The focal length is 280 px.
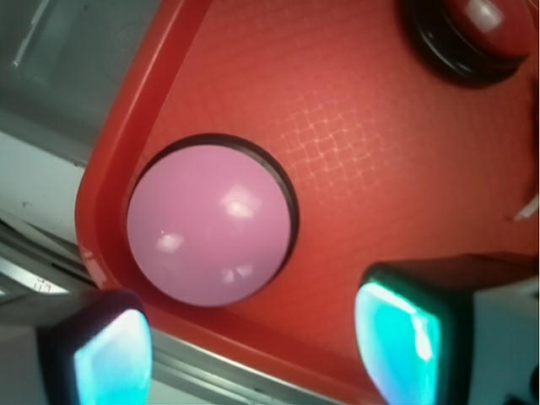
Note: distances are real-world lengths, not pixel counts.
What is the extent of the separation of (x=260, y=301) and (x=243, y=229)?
0.06 metres

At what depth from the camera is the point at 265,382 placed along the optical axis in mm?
150

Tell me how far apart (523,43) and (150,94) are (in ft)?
0.61

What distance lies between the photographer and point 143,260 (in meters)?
0.12

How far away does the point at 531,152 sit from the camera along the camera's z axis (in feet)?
0.50

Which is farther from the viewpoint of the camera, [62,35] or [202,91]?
[62,35]

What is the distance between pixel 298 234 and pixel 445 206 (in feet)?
0.29

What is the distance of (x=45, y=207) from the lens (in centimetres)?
15.2

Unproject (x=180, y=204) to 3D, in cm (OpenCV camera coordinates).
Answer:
(-3.1, -0.1, 11.5)

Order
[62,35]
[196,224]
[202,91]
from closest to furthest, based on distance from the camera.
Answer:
[196,224] < [202,91] < [62,35]

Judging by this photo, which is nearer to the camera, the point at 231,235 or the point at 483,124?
the point at 231,235

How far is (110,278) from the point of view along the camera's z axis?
136 millimetres

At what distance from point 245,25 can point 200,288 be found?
0.432ft

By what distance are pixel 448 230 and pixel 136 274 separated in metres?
0.17

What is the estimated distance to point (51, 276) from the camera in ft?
0.46

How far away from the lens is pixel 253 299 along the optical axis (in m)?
0.15

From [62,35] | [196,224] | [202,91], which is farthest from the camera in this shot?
[62,35]

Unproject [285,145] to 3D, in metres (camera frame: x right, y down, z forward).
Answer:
(0.015, -0.032, 0.145)

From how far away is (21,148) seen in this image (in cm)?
14.9

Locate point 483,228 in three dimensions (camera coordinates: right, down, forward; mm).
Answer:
(133, 13, 154)

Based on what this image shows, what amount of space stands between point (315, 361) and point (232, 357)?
46mm

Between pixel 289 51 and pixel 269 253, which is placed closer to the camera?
pixel 269 253

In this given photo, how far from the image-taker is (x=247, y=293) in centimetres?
12.0
